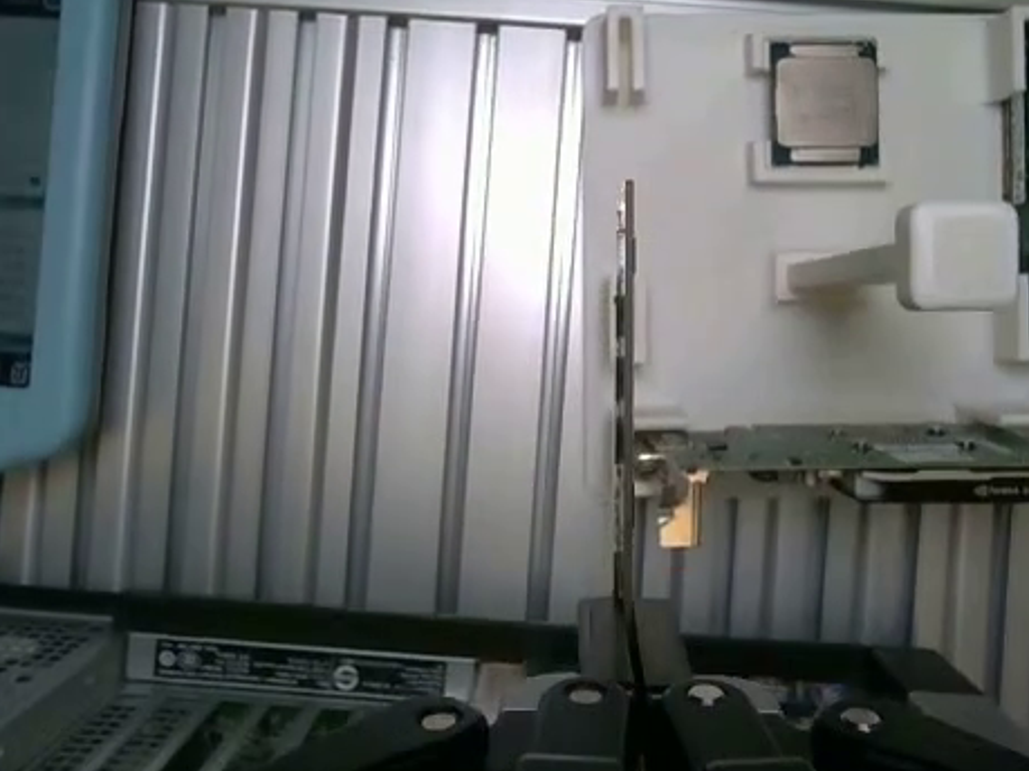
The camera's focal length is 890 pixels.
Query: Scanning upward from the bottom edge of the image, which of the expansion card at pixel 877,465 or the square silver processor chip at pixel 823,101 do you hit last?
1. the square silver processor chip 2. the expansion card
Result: 1.
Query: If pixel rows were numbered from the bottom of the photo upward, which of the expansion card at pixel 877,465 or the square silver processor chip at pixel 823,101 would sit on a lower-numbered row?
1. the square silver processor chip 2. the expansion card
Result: 2.
